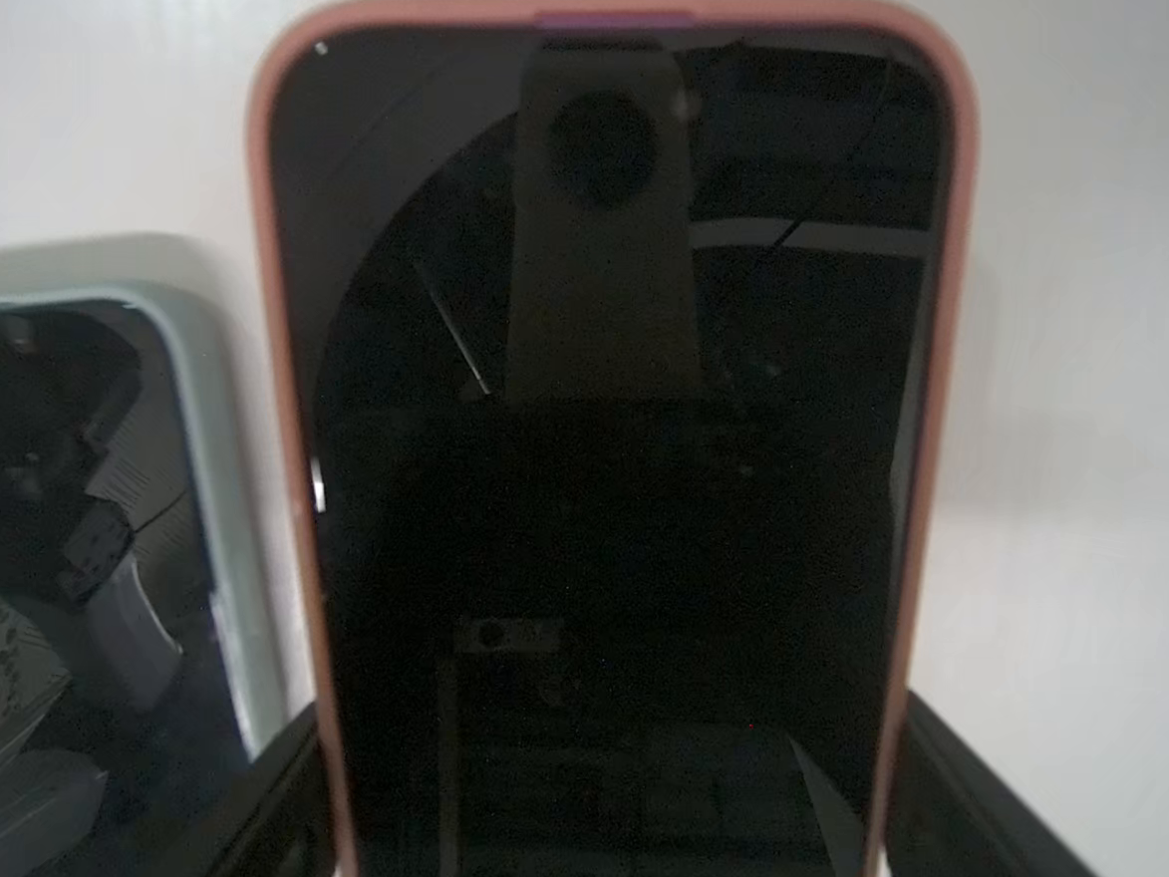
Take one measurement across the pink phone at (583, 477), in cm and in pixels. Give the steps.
Real span ≈ 7.6 cm
Opposite edges: (289, 480), (933, 474)
Span in pixels = √((933 - 289)² + (480 - 474)²) = 644 px
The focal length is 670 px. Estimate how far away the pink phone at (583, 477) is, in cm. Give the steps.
Depth = focal length · real span / span in pixels = 670 · 7.6 / 644 = 7.9 cm
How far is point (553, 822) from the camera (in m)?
0.085
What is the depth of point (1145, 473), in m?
0.135
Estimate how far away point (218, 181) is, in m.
0.123
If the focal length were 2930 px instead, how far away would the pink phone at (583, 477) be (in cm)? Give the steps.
Depth = focal length · real span / span in pixels = 2930 · 7.6 / 644 = 34.6 cm
